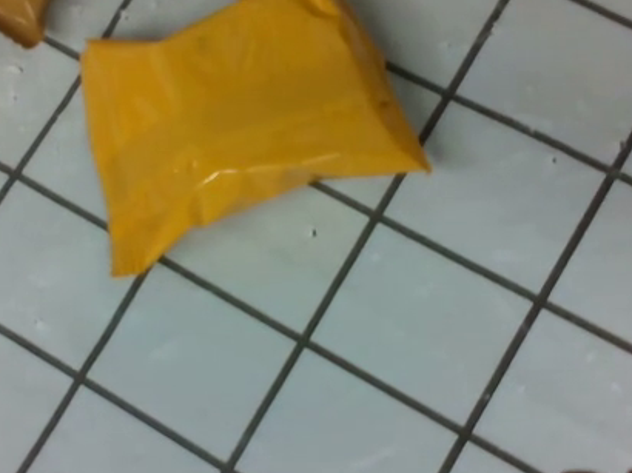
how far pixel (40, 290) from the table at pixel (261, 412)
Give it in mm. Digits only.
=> 72
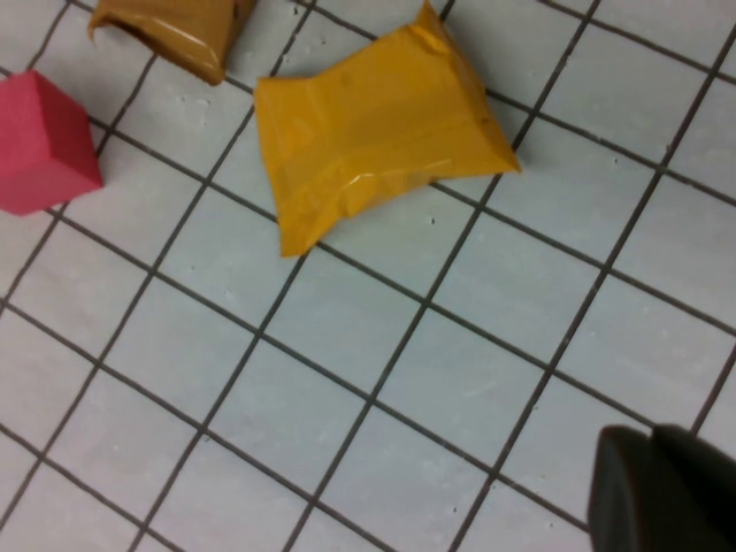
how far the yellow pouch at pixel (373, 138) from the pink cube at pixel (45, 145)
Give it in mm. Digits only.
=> 115
